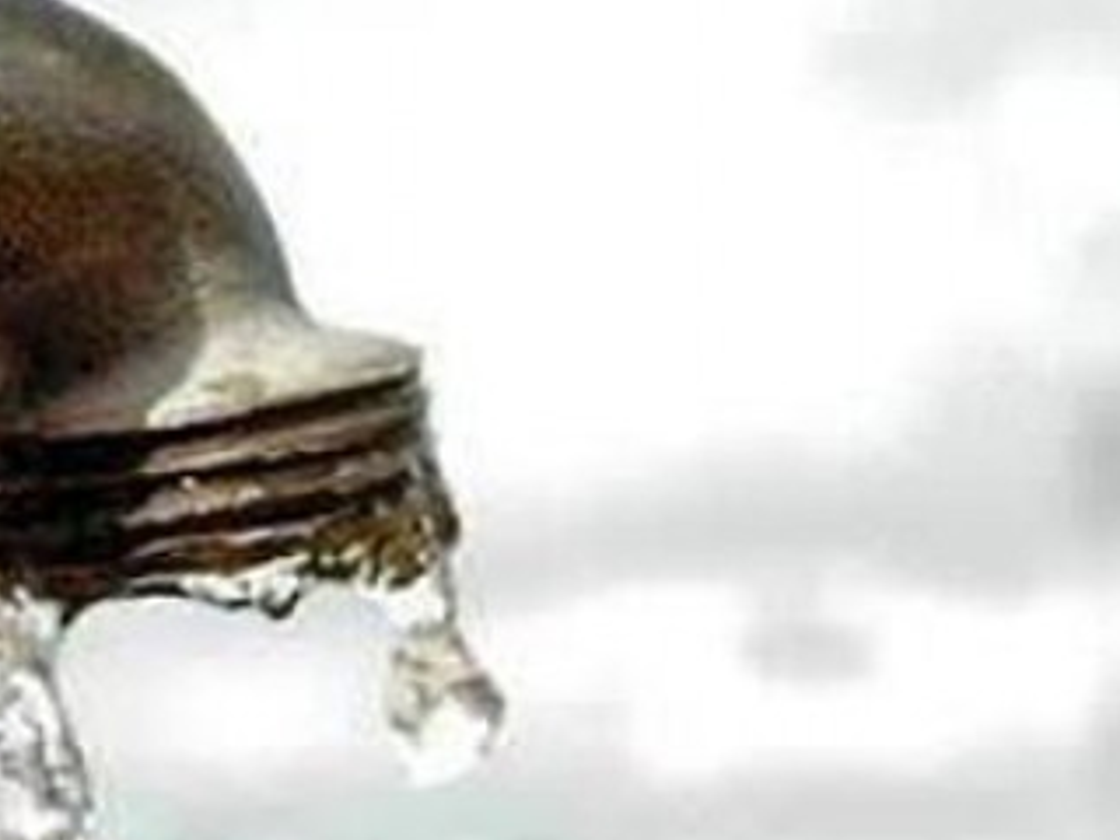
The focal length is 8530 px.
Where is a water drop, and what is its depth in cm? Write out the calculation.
Pixel: (435, 687)
Endpoints: (418, 579), (456, 782)
Size in pixels = sqrt((456 - 418)**2 + (782 - 579)**2) = 207 px
True size ~ 1.1 cm
Distance = focal length * true size / size in pixels = 8530 * 1.1 / 207 = 45.3 cm
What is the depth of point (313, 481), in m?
0.431
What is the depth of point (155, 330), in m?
0.441
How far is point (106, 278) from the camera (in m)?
0.440
